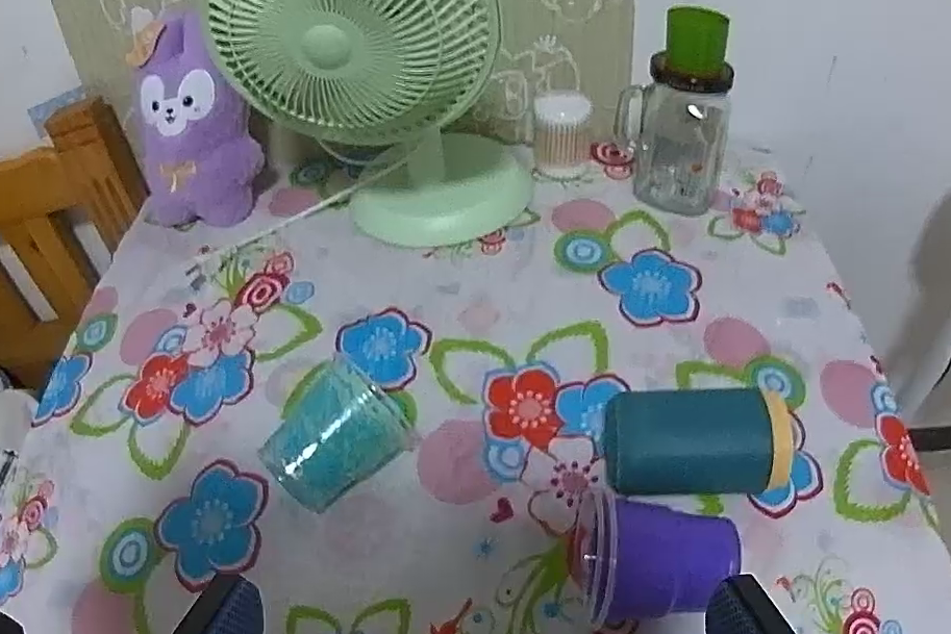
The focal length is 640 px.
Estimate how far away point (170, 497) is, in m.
0.42
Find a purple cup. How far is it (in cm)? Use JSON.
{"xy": [646, 560], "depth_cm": 29.9}
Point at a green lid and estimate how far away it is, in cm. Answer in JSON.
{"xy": [698, 33], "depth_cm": 42.4}
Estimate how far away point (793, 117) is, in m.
0.60
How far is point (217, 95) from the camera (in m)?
0.52
